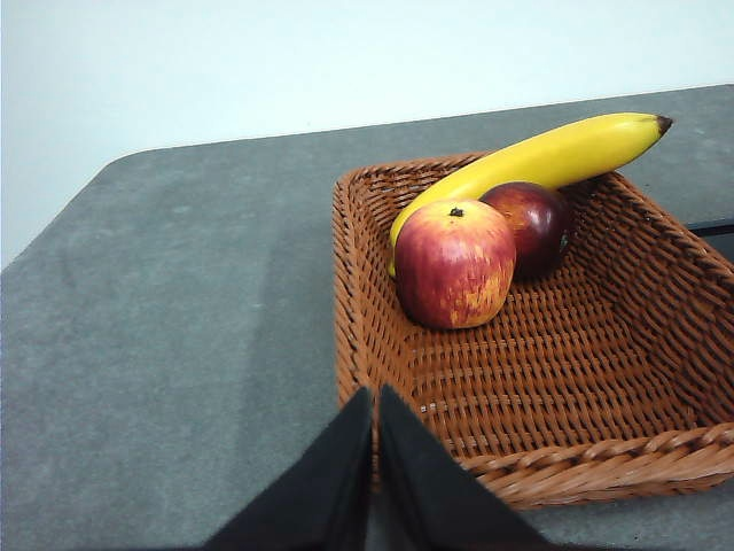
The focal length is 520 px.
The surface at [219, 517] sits 23.3 cm from the camera.
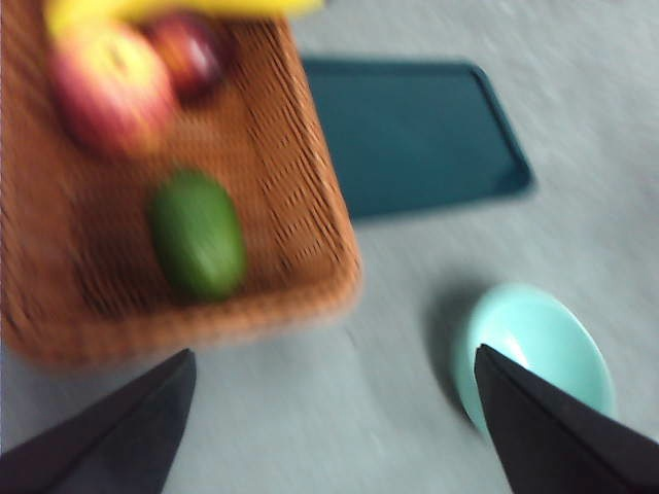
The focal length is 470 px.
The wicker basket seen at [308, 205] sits 32.1 cm from the camera.
